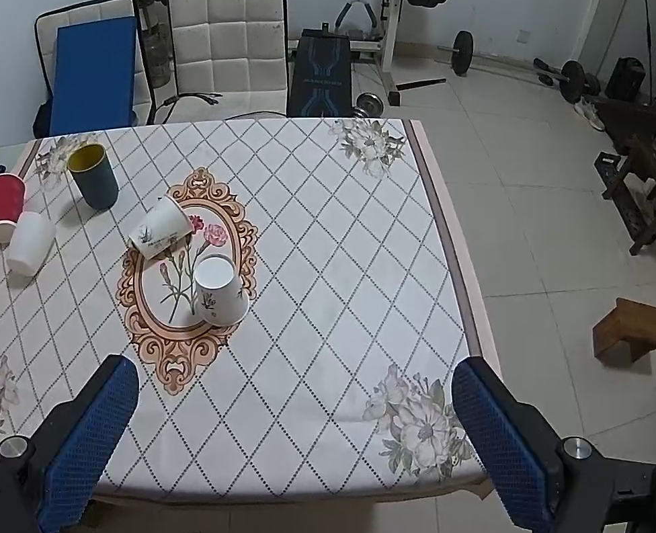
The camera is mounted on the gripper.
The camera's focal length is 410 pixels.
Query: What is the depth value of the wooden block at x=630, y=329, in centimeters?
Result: I'd say 120.6 cm.
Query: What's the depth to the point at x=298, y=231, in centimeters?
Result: It's roughly 67.8 cm from the lens.
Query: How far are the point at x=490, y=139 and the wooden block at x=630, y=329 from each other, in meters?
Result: Roughly 1.264 m.
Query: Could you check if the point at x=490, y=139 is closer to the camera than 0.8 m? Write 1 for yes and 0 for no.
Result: 0
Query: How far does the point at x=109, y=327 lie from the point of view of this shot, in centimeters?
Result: Looks like 55.1 cm.
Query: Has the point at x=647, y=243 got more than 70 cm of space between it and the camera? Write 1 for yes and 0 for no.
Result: 1
